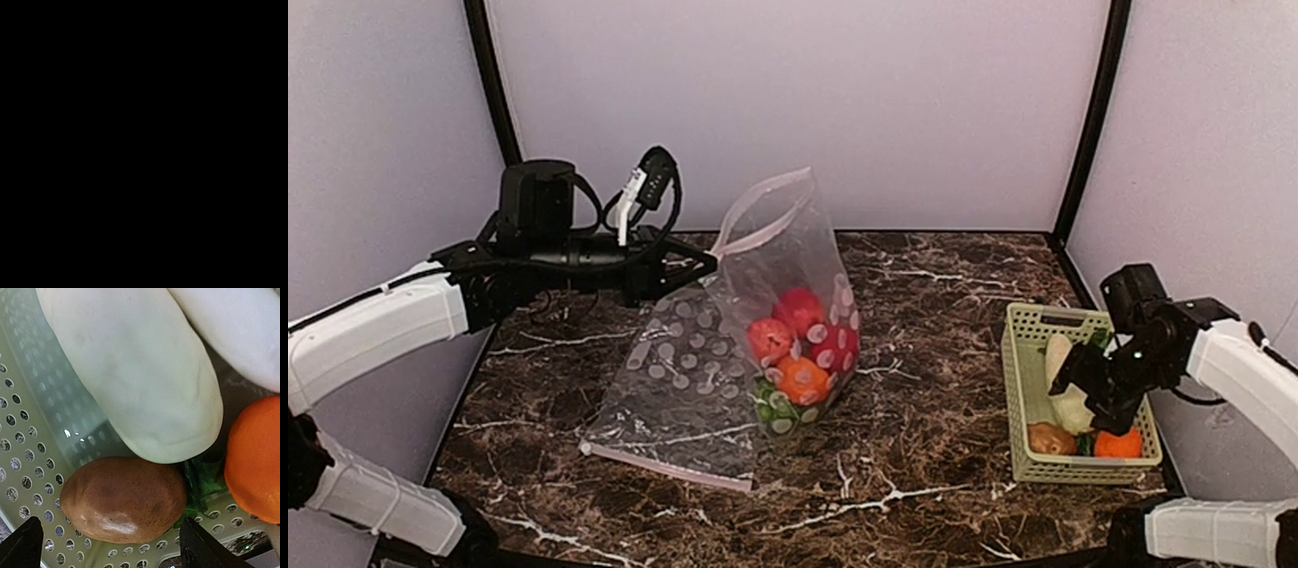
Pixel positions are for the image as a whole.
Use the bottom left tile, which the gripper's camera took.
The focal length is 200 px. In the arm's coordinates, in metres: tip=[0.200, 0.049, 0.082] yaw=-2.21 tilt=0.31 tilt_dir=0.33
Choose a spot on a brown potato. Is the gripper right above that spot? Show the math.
Brown potato: pixel (124, 498)
Going straight down, the gripper lands at: (119, 509)
Error right in the picture ≈ 0.003 m
Error up in the picture ≈ 0.006 m
Picture right, in the arm's axes = (cos(yaw), sin(yaw)) = (cos(-2.21), sin(-2.21)) = (-0.597, -0.803)
Picture up, in the arm's axes = (-sin(yaw), cos(yaw)) = (0.803, -0.597)
Move = error right × picture right + error up × picture up = 0.003 × (-0.597, -0.803) + 0.006 × (0.803, -0.597) = (0.003, -0.006) m
Goal = tip + move = (0.200, 0.049) + (0.003, -0.006) = (0.203, 0.043) m
Distance to move = √(0.003² + (-0.006)²) = 0.007 m
Lined up (within 0.02 m)? 0.007 < 0.02, so yes
